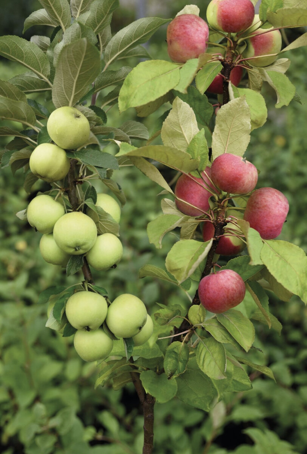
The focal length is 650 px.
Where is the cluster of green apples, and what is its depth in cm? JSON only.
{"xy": [114, 318], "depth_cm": 92.8}
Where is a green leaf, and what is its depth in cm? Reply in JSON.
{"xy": [75, 72], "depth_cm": 86.5}
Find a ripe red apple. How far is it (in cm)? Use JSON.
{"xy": [266, 212], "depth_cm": 88.7}
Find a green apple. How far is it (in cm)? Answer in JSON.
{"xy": [126, 316], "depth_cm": 91.6}
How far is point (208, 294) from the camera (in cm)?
90.8
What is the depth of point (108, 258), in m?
0.946
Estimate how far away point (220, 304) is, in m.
0.905
